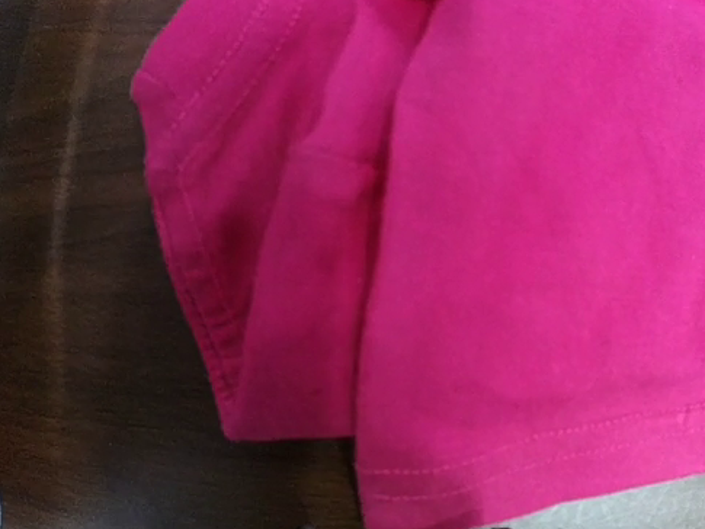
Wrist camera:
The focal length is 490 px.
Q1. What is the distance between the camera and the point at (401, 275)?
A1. 3.0 in

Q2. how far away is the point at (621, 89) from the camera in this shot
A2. 3.1 in

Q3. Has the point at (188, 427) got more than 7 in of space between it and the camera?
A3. No

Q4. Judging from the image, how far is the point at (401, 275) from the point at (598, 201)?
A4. 1.5 in

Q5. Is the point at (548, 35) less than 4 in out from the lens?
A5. Yes

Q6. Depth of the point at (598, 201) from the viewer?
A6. 3.2 in

